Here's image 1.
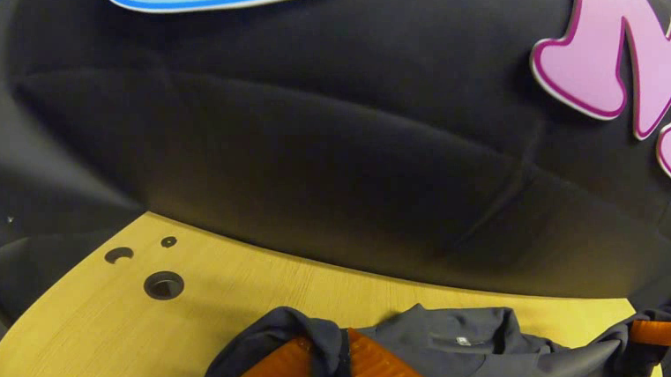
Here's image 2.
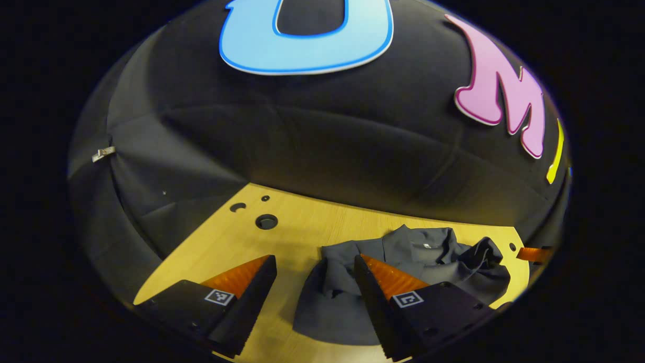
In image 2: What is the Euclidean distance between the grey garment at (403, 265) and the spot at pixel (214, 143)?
540 mm.

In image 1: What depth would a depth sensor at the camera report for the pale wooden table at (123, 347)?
186 mm.

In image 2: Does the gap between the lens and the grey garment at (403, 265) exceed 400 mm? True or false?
False.

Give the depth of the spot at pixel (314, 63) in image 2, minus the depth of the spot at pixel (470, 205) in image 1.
-60 mm.

